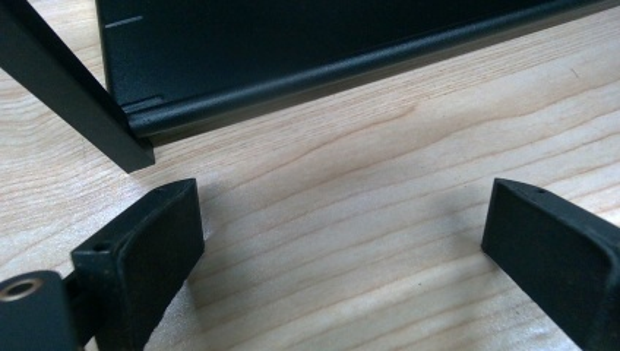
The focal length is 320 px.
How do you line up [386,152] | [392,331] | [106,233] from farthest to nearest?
[386,152] > [392,331] > [106,233]

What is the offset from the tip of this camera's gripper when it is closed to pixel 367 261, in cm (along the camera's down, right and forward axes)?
(2.3, 1.1, 0.1)

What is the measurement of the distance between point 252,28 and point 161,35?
4.1 cm

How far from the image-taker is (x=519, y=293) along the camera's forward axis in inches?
4.29

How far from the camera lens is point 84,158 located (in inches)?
5.15

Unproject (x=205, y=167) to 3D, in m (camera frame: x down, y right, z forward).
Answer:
(-0.003, -0.043, 0.130)

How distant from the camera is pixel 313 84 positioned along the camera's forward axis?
12.8 cm

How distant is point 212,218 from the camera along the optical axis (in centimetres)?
12.1

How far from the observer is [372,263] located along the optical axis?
114 millimetres

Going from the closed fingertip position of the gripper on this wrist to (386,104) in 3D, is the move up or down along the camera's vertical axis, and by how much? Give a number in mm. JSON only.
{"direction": "up", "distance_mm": 39}

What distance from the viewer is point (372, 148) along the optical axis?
133mm

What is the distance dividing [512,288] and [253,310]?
90 mm

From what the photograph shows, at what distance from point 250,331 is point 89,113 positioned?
3.33 inches

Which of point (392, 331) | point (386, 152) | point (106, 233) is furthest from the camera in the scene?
point (386, 152)

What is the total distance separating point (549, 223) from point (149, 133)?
126 millimetres

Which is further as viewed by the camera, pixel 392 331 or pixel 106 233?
pixel 392 331

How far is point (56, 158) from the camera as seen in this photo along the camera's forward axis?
13.1 centimetres

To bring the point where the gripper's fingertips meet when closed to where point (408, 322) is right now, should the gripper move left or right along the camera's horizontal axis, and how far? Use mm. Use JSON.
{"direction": "right", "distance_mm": 23}

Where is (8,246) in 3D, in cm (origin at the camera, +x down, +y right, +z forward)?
(2.6, -11.1, 11.6)

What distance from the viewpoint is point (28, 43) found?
0.071 meters

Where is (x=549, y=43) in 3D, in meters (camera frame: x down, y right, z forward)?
(-0.066, 0.119, 0.157)

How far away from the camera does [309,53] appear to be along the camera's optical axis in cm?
13.6

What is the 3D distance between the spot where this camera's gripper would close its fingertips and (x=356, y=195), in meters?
0.014

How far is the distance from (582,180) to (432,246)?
0.069 metres

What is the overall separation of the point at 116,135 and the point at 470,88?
5.78 inches

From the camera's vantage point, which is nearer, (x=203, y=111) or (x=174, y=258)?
(x=174, y=258)
